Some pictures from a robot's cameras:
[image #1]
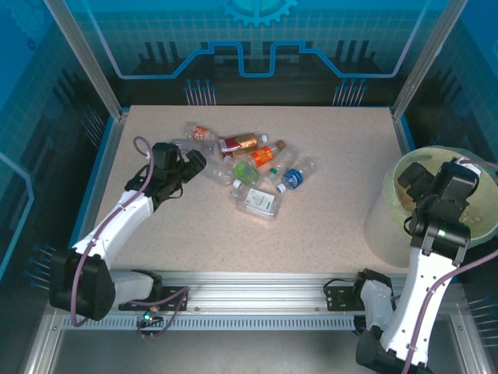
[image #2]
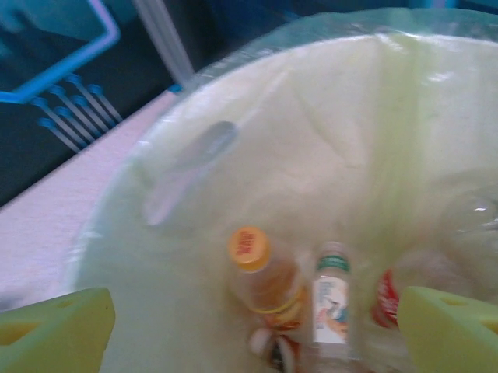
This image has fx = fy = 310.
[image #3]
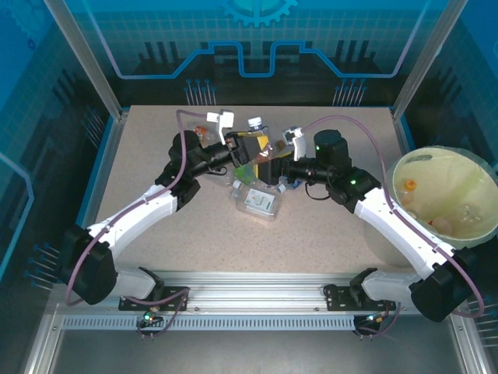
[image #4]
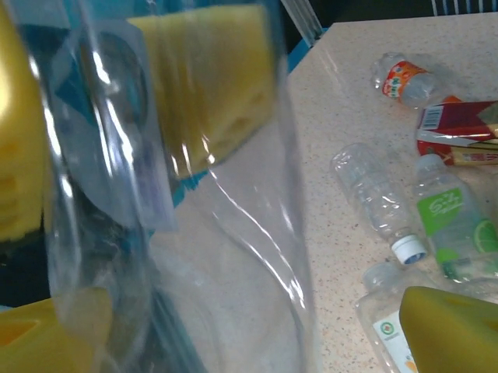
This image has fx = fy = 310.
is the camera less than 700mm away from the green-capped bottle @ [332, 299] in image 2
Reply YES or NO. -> YES
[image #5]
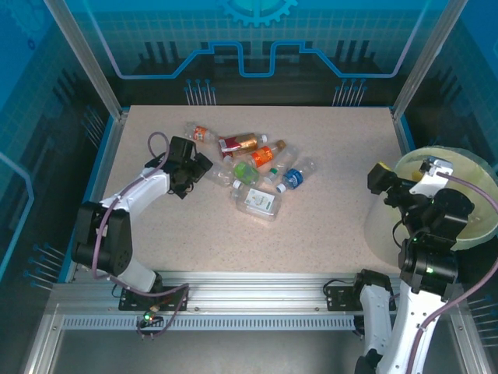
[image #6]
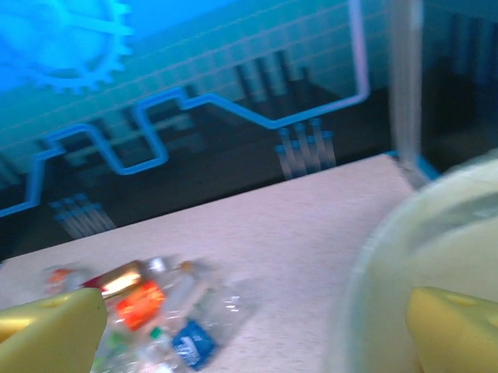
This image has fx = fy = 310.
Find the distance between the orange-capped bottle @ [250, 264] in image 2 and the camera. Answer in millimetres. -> 233
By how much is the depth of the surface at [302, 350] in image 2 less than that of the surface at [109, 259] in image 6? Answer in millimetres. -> 428
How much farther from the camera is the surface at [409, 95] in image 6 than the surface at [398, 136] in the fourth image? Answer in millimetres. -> 161
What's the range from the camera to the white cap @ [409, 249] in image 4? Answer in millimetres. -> 323
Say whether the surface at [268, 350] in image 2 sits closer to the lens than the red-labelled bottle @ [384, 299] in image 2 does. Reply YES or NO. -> NO
